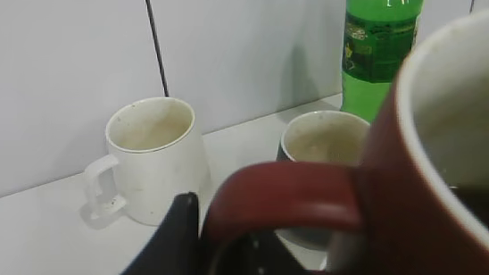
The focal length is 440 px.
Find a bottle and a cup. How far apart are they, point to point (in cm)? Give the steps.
Bottle: pixel (385, 0), depth: about 34.8 cm
Cup: pixel (156, 161), depth: about 36.5 cm
Difference in the image plane: about 22.3 cm
Depth difference = 36.5 - 34.8 = 1.7 cm
Total distance = sqrt(difference in the image plane^2 + depth difference^2) = sqrt(22.3^2 + 1.7^2) = 22.4 cm
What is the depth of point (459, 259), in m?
0.066
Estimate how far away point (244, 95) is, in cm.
50.5
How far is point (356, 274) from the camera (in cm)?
9.5
